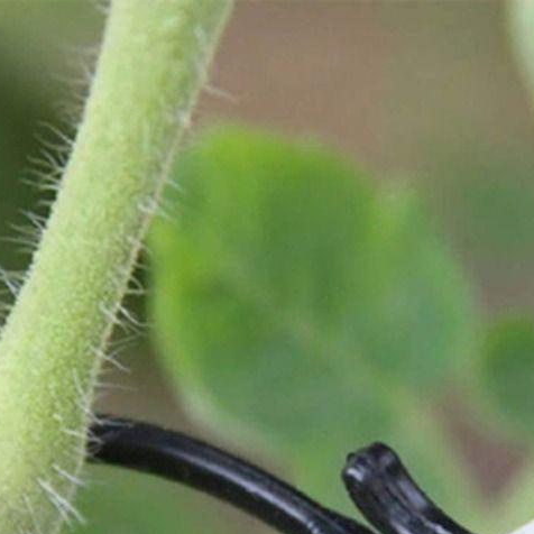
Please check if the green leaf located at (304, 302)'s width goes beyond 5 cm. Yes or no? No.
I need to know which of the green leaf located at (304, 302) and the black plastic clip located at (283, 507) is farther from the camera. The green leaf is the farther one.
